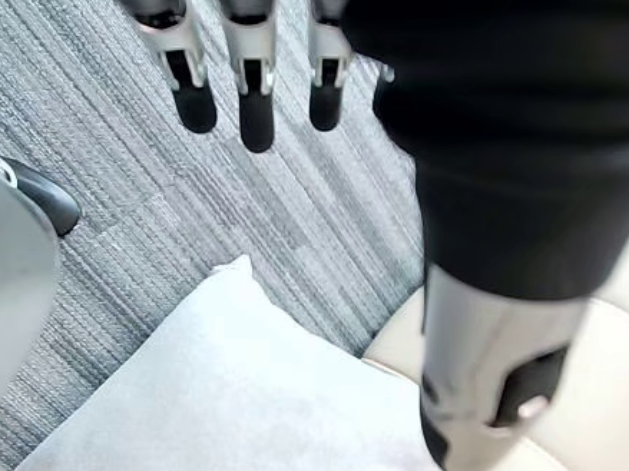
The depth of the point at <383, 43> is 6 cm.
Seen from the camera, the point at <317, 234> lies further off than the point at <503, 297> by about 62 cm.
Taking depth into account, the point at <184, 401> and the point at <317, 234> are 34 cm apart.
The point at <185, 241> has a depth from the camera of 59 cm.
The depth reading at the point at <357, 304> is 75 cm.
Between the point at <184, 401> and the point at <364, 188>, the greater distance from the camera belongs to the point at <364, 188>.
